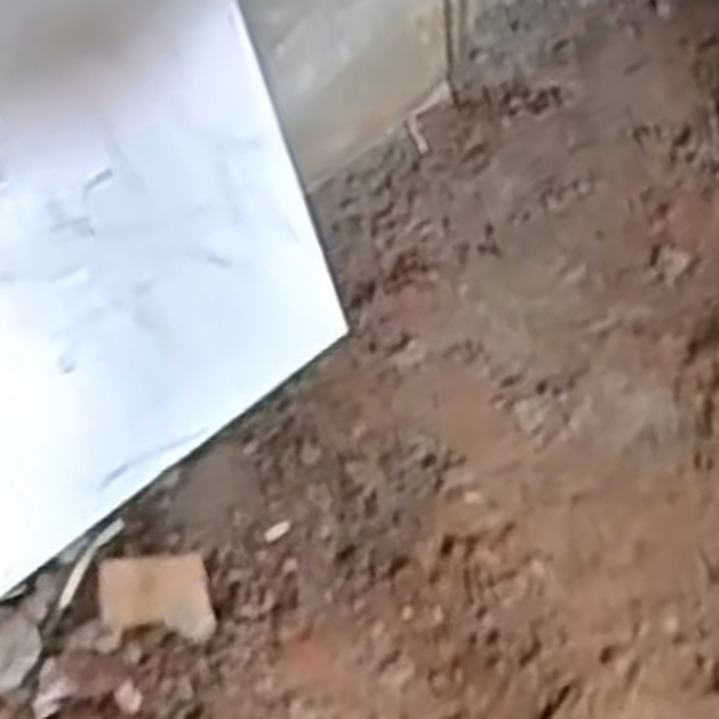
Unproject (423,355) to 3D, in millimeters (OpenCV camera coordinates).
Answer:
(67, -4, 1555)

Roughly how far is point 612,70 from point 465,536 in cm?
60.3

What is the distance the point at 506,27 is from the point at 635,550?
64.9cm

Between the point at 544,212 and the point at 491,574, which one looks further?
the point at 544,212

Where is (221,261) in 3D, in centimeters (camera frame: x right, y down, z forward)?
(-12.8, -9.1, 138.4)

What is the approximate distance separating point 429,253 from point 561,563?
379mm

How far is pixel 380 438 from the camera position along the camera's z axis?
4.907 feet

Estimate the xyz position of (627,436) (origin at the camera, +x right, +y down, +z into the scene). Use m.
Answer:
(0.273, 0.079, 1.502)

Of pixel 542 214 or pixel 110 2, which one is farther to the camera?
pixel 542 214

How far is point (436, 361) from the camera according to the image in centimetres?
155.3

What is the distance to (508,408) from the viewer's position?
152.7cm

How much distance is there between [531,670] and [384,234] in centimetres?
51.0

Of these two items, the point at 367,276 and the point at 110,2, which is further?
the point at 367,276

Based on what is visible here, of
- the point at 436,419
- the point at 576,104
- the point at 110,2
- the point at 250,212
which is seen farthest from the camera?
the point at 576,104

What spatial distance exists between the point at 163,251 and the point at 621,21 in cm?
70.7

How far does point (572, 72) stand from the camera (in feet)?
5.64

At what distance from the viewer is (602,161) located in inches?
65.43

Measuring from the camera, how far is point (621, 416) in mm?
1515

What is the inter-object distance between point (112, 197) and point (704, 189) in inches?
27.59

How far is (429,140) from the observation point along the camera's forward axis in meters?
1.69

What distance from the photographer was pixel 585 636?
1.39 metres

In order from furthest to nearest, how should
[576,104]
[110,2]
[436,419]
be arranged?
[576,104] → [436,419] → [110,2]

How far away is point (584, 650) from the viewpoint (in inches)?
54.29
